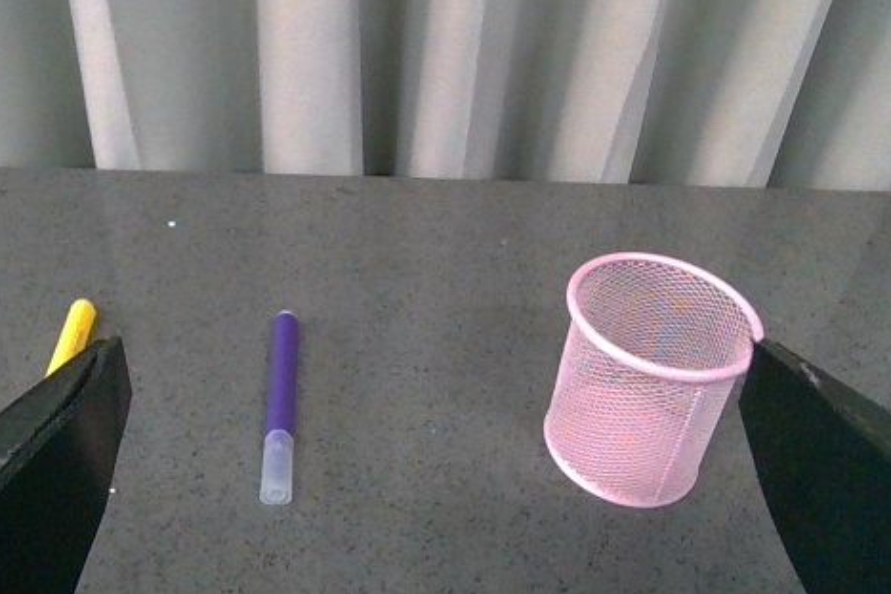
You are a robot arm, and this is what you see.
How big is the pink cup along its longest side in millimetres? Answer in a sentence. The estimate for the length of the pink cup is 123 mm.
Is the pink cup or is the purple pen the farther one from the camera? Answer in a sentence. Of the pink cup and the purple pen, the more remote from the camera is the purple pen.
